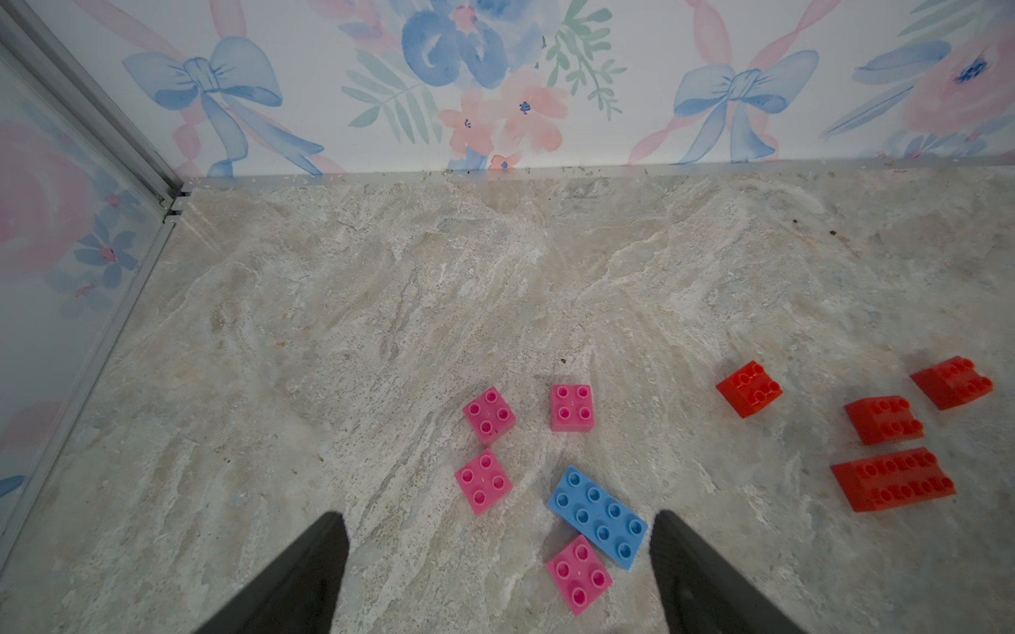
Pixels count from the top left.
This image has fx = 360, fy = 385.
Question: Swiping on a touchscreen showing this image from the long red block located at (893, 481) straight over to the blue brick located at (604, 520), would the swipe go left or right?
Answer: left

Question: Which side of the blue brick located at (604, 520) needs a block so the long red block located at (893, 481) can't slide sideways into it, right or left, from the camera's view?
Answer: right

